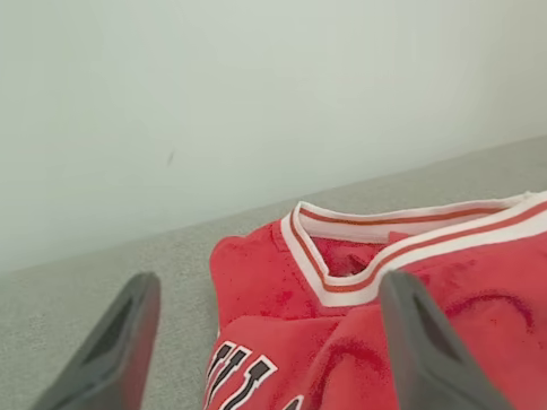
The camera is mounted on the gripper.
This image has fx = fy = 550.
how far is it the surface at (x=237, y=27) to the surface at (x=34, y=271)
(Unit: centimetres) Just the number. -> 31.6
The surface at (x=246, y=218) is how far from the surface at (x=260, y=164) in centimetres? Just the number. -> 17.8
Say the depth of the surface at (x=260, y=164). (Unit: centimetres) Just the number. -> 63.6
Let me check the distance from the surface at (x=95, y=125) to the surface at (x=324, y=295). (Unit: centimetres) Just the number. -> 35.0
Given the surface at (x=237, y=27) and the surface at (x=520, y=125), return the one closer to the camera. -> surface at (x=237, y=27)
